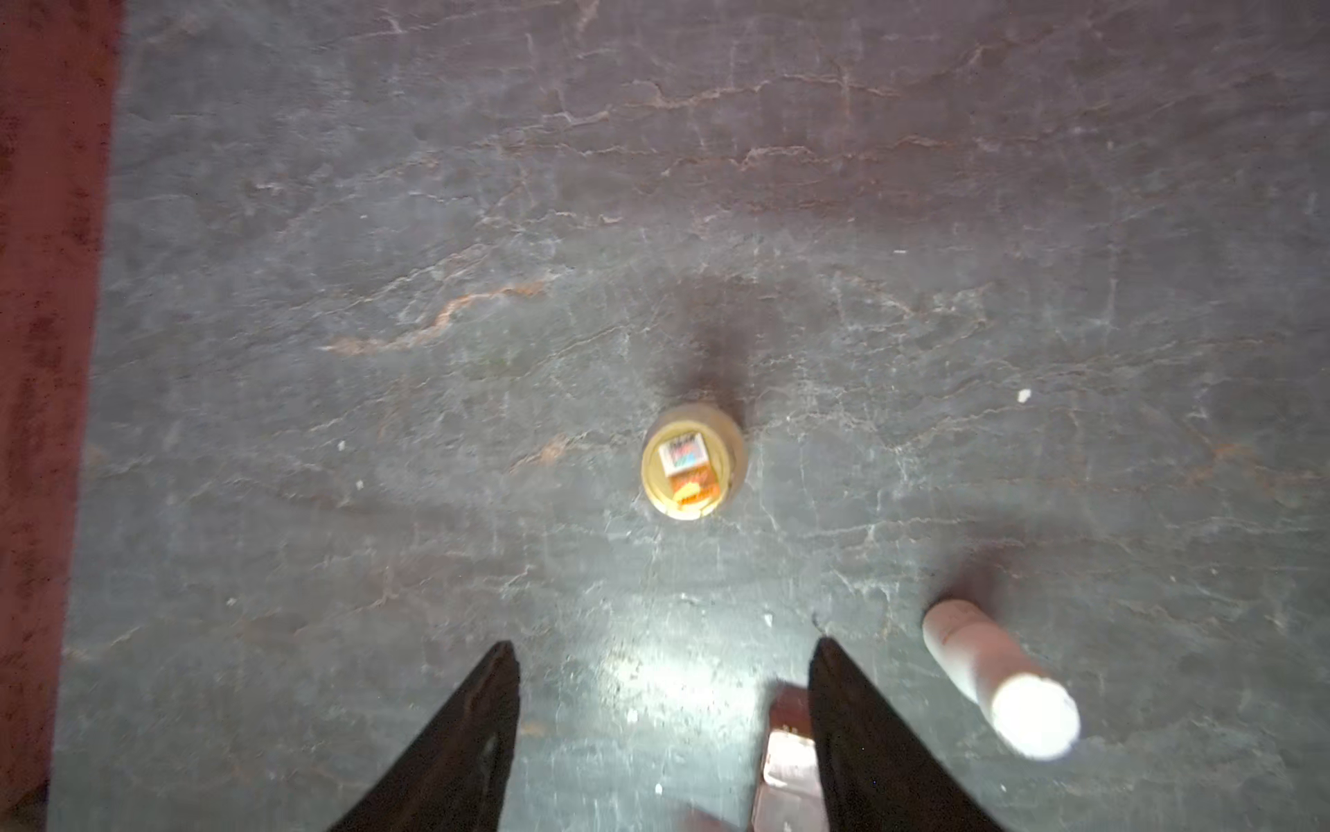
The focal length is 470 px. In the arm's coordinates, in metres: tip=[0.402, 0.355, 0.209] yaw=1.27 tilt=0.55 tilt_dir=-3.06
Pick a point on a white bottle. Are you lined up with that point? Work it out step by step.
White bottle: pixel (1027, 706)
Spot straight below the gripper: (722, 506)
Offset right in the picture: about 0.128 m
Offset up in the picture: about -0.061 m
Picture right, in the arm's axes = (cos(yaw), sin(yaw)) = (cos(1.27), sin(1.27)) = (0.296, 0.955)
Picture up, in the arm's axes = (-sin(yaw), cos(yaw)) = (-0.955, 0.296)
Move = offset right * picture right + offset up * picture up = 0.128 * (0.296, 0.955) + (-0.061) * (-0.955, 0.296) = (0.096, 0.104) m
Goal = tip + move = (0.402, 0.355) + (0.096, 0.104) = (0.498, 0.459) m
Distance to move = sqrt(0.096^2 + 0.104^2) = 0.142 m
Lined up (within 0.02 m)? 0.142 >= 0.02, so no
